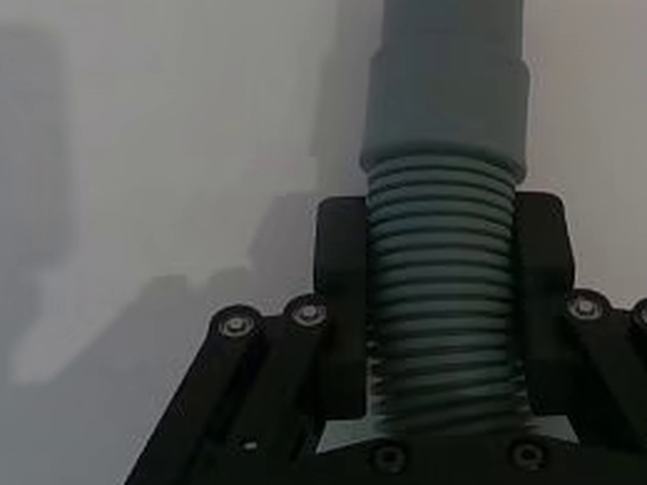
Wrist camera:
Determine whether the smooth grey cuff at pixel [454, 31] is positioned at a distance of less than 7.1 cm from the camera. no
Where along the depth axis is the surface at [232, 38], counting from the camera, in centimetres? The depth of the surface at [232, 38] is 19 cm.
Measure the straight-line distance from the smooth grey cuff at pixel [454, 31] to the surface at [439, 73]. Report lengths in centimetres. The segment joining the smooth grey cuff at pixel [454, 31] and the surface at [439, 73] has a length of 1 cm.
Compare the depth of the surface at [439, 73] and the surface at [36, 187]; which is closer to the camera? When the surface at [439, 73] and the surface at [36, 187] are compared by distance to the camera, the closer is the surface at [439, 73].
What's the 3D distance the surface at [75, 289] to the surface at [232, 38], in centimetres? The estimated distance from the surface at [232, 38] to the surface at [75, 289] is 6 cm.
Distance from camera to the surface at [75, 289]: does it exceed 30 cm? no
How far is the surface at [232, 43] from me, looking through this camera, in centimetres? Seen from the camera, the surface at [232, 43] lies at a depth of 19 cm.
